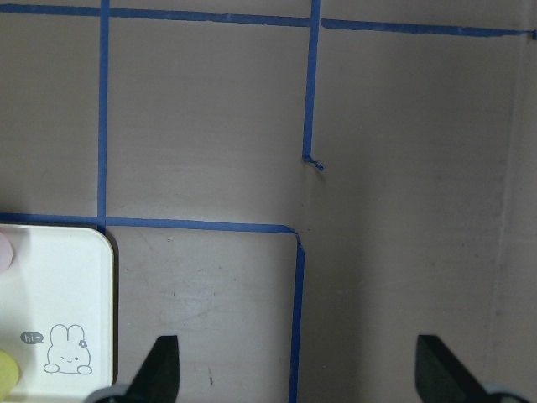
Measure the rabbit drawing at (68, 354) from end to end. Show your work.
Real size ≈ 5.9 cm
Opposite edges: (67, 373), (70, 327)
Size in the image = sqrt((70 - 67)^2 + (373 - 327)^2) = 46 px
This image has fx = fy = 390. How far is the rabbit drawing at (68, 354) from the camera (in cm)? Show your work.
Depth = focal length * real size / size in the image = 390 * 5.9 / 46 = 50.0 cm
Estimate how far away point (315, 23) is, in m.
0.45
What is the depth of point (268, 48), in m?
0.45
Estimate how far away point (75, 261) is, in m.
0.47
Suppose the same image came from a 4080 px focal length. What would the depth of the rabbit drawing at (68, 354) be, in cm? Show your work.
Depth = focal length * real size / size in the image = 4080 * 5.9 / 46 = 523.3 cm
